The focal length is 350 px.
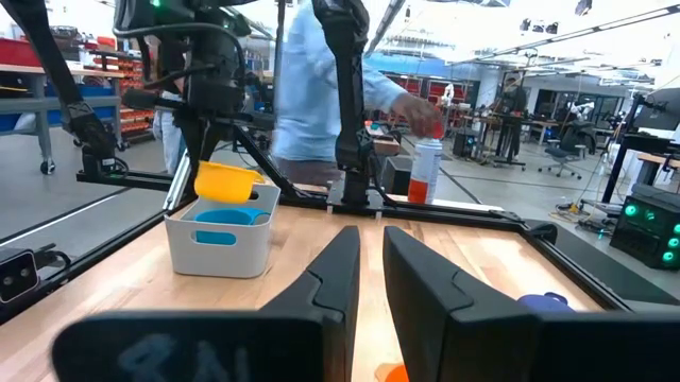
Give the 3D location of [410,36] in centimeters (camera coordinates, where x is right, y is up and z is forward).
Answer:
(99.0, 208.6, 468.0)

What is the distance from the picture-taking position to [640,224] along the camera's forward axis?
2.823m

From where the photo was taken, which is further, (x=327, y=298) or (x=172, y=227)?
(x=172, y=227)

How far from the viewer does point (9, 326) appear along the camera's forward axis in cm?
32.8

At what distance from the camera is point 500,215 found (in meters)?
0.768

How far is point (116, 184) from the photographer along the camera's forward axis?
0.756 metres

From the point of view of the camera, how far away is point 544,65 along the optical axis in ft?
15.321

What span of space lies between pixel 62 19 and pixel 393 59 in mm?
3873

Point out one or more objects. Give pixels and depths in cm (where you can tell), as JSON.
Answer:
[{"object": "basket", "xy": [221, 246], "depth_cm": 43.4}, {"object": "teal cup", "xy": [224, 216]}, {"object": "yellow cup", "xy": [225, 180], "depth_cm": 44.3}]

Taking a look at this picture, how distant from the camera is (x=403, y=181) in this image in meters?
2.450

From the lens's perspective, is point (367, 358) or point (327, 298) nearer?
point (327, 298)

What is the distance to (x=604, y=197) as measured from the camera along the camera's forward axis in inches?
141.69

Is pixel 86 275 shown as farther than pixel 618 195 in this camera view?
No

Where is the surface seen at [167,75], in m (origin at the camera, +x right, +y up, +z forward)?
(-0.215, 0.141, 0.425)

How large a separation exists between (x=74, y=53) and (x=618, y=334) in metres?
4.458

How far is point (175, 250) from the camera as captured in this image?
43.4 centimetres

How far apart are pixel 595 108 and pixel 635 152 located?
1.535m

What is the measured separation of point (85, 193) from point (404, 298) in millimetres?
3328
